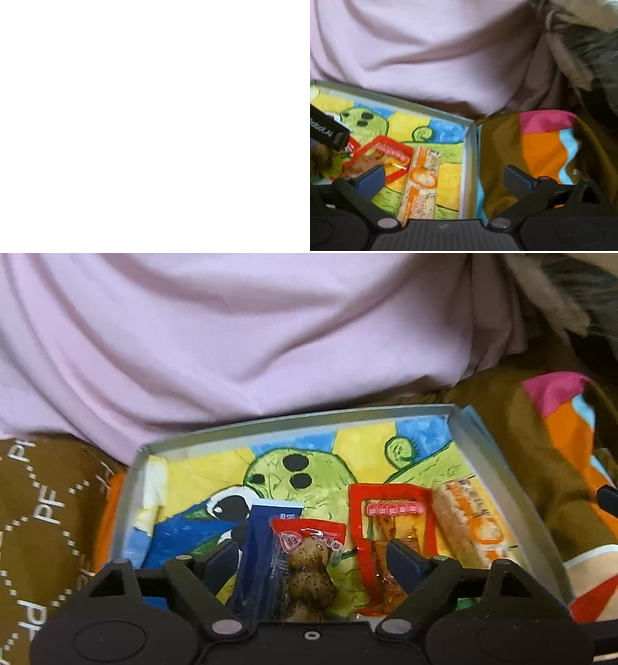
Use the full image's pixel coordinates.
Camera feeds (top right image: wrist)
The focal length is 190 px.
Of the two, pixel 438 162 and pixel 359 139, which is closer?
pixel 438 162

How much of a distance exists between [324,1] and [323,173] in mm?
379

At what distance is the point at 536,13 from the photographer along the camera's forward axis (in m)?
0.28

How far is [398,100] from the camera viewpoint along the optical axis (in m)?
0.34

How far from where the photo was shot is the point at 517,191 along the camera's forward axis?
4.42 inches

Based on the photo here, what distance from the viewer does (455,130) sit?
345 millimetres

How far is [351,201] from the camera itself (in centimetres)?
6.3

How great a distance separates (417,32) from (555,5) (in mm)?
258

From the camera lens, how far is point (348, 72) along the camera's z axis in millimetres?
324

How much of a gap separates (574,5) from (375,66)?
14.36 inches

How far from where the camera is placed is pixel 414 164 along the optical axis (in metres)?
0.22

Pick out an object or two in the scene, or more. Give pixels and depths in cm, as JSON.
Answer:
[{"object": "bar", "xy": [422, 179], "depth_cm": 20.4}, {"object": "colourful blanket", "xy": [542, 142], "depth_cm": 25.1}]

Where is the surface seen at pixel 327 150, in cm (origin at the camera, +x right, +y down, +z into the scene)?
(-17.3, 3.3, 20.0)

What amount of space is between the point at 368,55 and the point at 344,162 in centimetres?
22.9

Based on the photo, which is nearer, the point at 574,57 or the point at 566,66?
the point at 574,57

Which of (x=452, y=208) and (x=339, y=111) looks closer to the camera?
(x=452, y=208)

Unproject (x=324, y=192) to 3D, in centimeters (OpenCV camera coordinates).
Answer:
(-6.2, 3.1, 6.7)

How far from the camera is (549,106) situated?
39.6 cm
